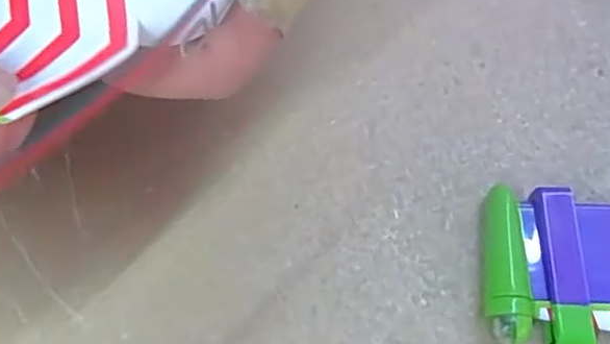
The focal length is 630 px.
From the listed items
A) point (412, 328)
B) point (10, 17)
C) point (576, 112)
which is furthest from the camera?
point (576, 112)

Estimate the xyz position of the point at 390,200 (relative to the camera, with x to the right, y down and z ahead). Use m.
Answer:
(0.026, 0.008, 0.187)

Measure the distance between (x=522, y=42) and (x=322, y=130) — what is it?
0.07 metres

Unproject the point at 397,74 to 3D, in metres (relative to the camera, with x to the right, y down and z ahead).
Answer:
(0.030, -0.032, 0.201)

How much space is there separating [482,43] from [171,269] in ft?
0.40

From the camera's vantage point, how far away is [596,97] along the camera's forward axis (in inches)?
7.73

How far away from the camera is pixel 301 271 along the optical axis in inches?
7.05

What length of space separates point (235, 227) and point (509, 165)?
8.5cm

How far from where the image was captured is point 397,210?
18.5 centimetres

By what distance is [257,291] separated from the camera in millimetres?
178

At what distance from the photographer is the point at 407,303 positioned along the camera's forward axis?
17.6 centimetres

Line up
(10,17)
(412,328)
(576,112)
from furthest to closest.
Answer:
(576,112), (412,328), (10,17)

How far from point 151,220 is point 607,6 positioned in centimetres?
16.7

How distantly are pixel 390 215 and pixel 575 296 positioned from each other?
55mm

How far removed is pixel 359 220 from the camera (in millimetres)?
185

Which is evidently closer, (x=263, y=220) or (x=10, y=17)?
(x=10, y=17)

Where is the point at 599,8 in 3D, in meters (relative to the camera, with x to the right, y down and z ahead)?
(0.103, -0.057, 0.206)

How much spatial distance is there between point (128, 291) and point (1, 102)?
3.38 inches

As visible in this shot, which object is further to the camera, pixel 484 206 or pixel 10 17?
pixel 484 206

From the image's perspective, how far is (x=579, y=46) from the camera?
202mm

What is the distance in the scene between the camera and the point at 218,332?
17.6cm

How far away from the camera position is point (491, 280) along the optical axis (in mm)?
173

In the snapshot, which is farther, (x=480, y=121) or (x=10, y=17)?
(x=480, y=121)
